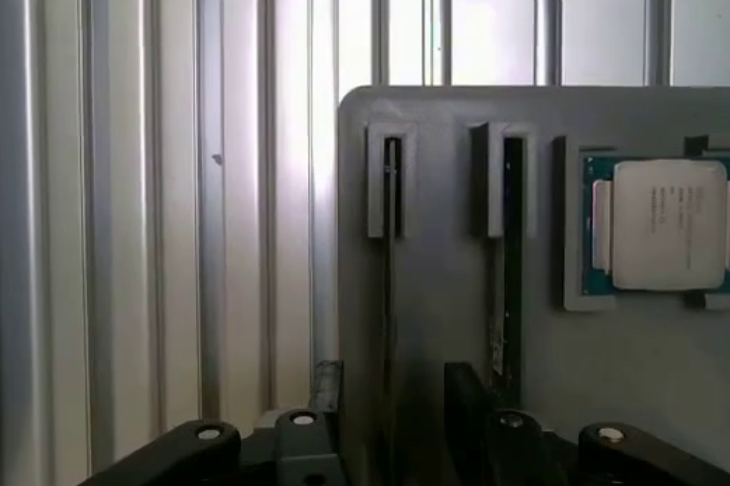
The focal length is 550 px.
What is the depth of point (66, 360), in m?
0.195
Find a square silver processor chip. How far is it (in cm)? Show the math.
Location: (670, 202)
Edges: (669, 160), (669, 290)
Span in pixels = 290 - 160 = 130 px
Physical span ≈ 4.2 cm
Depth = focal length × physical span / span in pixels = 550 × 4.2 / 130 = 17.8 cm
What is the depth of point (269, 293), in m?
0.198
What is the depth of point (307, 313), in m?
0.198
